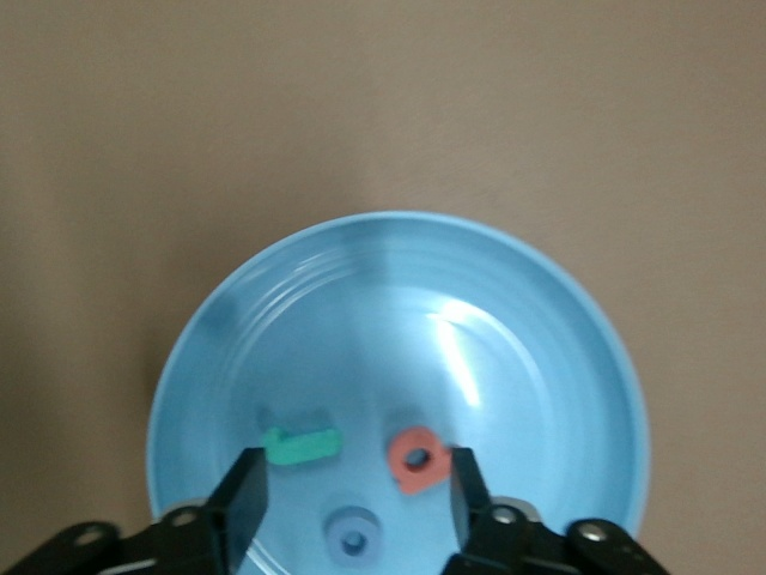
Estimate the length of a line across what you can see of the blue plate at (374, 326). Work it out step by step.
Actual span ≈ 18.9 cm
Edge pixels: (157, 392), (639, 392)
Apparent span = 639 - 157 = 482 px
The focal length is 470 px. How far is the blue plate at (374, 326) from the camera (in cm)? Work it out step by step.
Depth = focal length · actual span / apparent span = 470 · 18.9 / 482 = 18.4 cm
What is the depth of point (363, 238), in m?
0.184
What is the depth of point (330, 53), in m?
0.201
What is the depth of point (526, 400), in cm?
20.4
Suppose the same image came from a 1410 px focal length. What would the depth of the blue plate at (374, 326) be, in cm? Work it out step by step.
Depth = focal length · actual span / apparent span = 1410 · 18.9 / 482 = 55.3 cm
